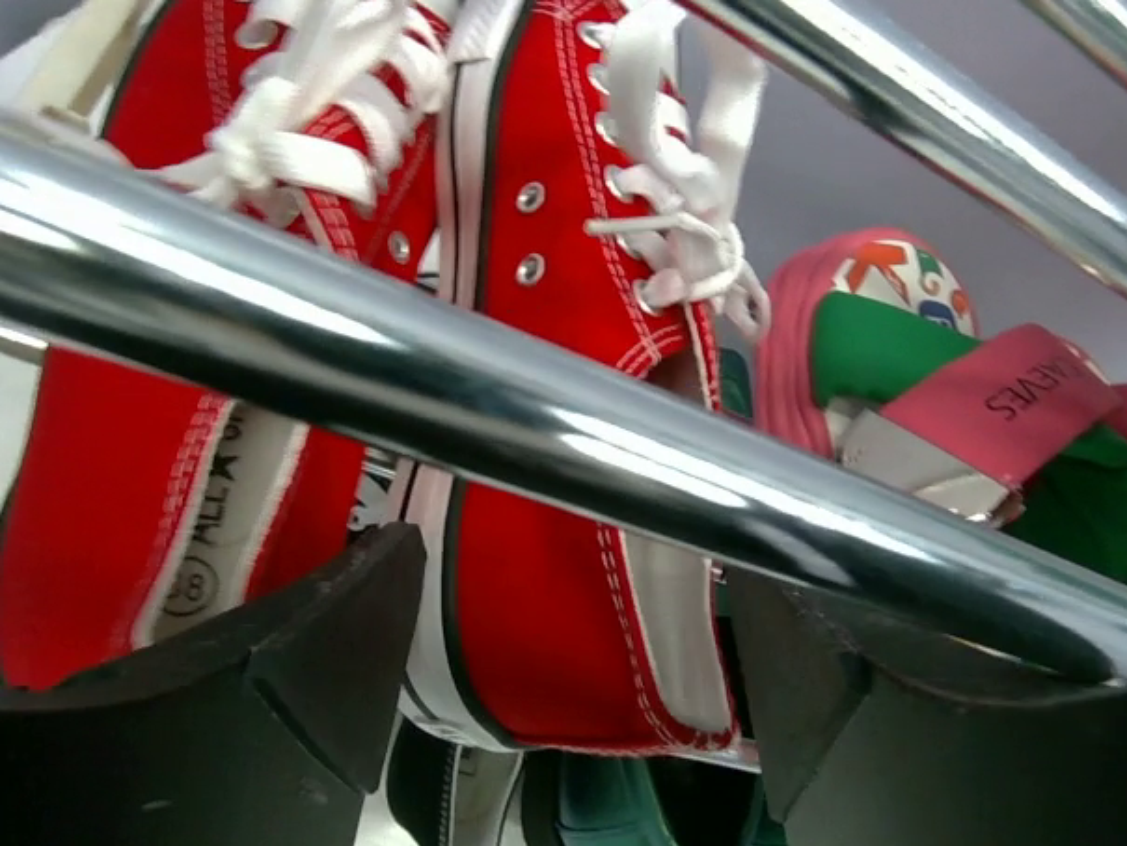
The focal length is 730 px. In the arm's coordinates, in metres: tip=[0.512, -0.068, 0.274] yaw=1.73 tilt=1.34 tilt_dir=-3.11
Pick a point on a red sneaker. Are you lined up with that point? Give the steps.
Red sneaker: pixel (580, 617)
Going straight down, the gripper lands at: (572, 537)
Error right in the picture ≈ 0.001 m
Error up in the picture ≈ -0.016 m
Picture right, in the arm's axes = (cos(yaw), sin(yaw)) = (cos(1.73), sin(1.73)) = (-0.159, 0.987)
Picture up, in the arm's axes = (-sin(yaw), cos(yaw)) = (-0.987, -0.159)
Move = error right × picture right + error up × picture up = 0.001 × (-0.159, 0.987) + (-0.016) × (-0.987, -0.159) = (0.016, 0.004) m
Goal = tip + move = (0.512, -0.068) + (0.016, 0.004) = (0.528, -0.064) m
Length of the move = √(0.016² + 0.004²) = 0.016 m
Lined up (within 0.02 m)? 0.016 < 0.02, so yes
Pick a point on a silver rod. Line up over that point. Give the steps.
Silver rod: pixel (561, 446)
Going straight down, the gripper lands at: (572, 537)
Error right in the picture ≈ -0.041 m
Error up in the picture ≈ -0.021 m (measured in the arm's xy plane; from this camera angle, the point appears above the landing spot)
Picture right, in the arm's axes = (cos(yaw), sin(yaw)) = (cos(1.73), sin(1.73)) = (-0.159, 0.987)
Picture up, in the arm's axes = (-sin(yaw), cos(yaw)) = (-0.987, -0.159)
Move = error right × picture right + error up × picture up = -0.041 × (-0.159, 0.987) + (-0.021) × (-0.987, -0.159) = (0.027, -0.037) m
Goal = tip + move = (0.512, -0.068) + (0.027, -0.037) = (0.539, -0.105) m
Length of the move = √(0.027² + (-0.037)²) = 0.046 m
Already lined up (within 0.02 m)? 0.046 ≥ 0.02, so no
